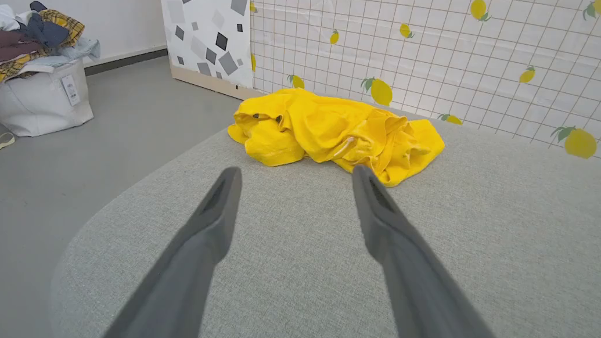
Depth to the white bag at column 36, row 101, please. Answer in a sentence.
The depth is 0.958 meters.
How far into the scene is the surface at column 275, row 330, counting from the camera? Answer in a sentence.
It's about 0.209 meters away.
Any idea how far the white bag at column 36, row 101 is from the surface at column 289, row 17? Tell me briefly.
Approximately 0.991 meters.
